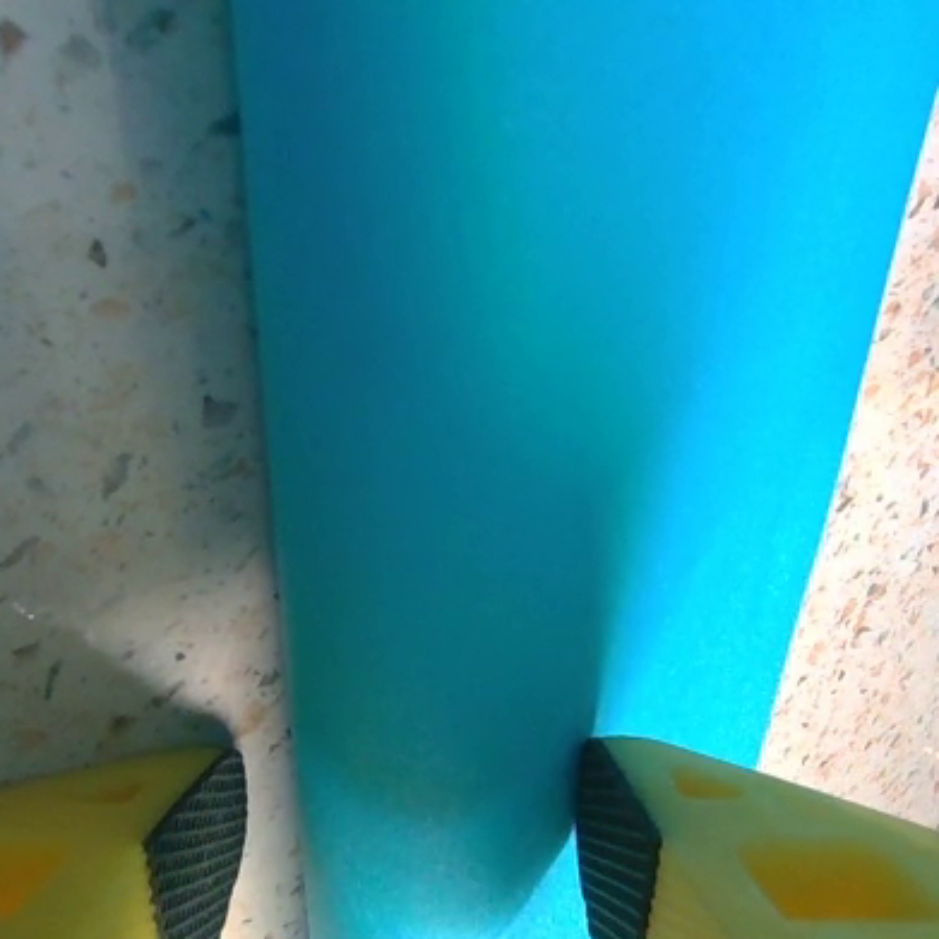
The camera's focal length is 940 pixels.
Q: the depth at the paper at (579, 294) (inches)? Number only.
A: 3.0
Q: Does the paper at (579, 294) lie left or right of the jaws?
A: right
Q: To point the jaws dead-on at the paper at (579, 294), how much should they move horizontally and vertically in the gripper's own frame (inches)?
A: right by 0.6, up by 1.9
